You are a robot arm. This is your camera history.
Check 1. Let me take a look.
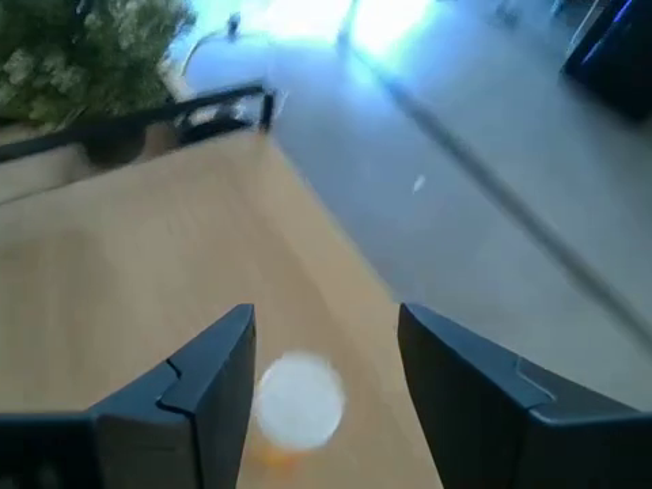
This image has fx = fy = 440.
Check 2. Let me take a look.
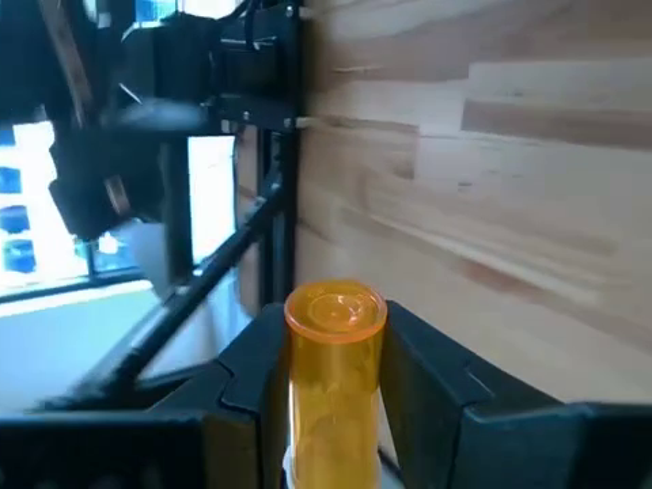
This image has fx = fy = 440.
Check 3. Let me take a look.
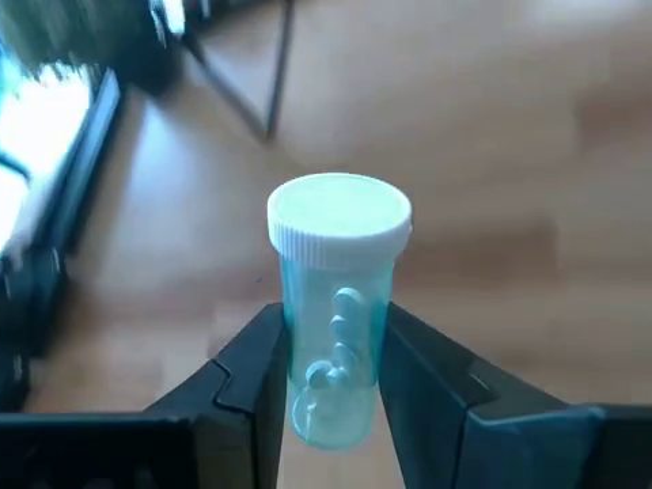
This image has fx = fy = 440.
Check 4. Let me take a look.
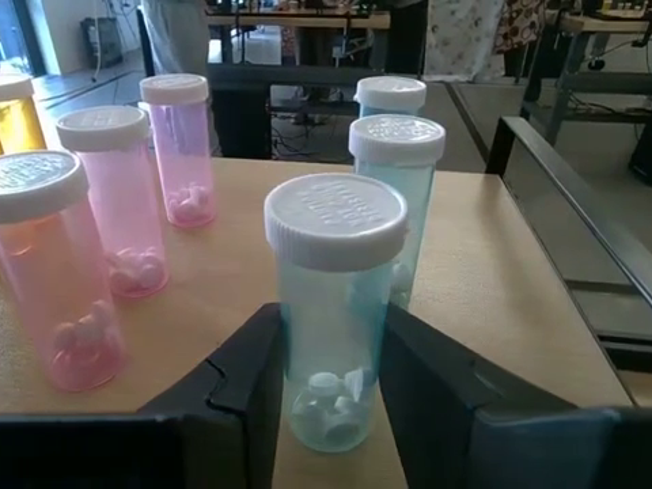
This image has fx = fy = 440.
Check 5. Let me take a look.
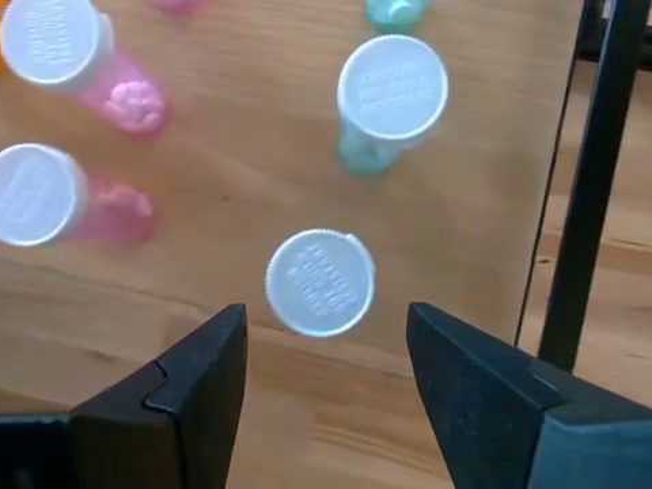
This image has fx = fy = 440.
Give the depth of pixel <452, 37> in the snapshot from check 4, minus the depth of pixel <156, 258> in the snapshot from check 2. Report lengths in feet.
10.9
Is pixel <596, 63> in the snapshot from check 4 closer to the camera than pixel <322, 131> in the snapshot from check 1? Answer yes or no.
No.
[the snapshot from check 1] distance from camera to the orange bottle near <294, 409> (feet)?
0.4
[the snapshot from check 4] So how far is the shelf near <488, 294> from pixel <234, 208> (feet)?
0.4
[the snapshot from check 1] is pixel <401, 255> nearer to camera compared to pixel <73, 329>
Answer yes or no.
No.
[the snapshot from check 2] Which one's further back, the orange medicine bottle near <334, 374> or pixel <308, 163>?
pixel <308, 163>
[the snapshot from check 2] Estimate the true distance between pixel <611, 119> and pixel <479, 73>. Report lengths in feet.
0.3
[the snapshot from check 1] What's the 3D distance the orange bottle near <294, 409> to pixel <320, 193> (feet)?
4.7
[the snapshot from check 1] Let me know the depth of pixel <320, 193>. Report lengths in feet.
5.0
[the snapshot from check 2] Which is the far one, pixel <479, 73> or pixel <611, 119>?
pixel <479, 73>
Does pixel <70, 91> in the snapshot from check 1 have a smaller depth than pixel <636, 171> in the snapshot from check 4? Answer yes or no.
Yes.
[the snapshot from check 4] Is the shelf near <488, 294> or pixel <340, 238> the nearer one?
pixel <340, 238>
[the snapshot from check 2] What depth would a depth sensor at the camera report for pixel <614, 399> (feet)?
0.8
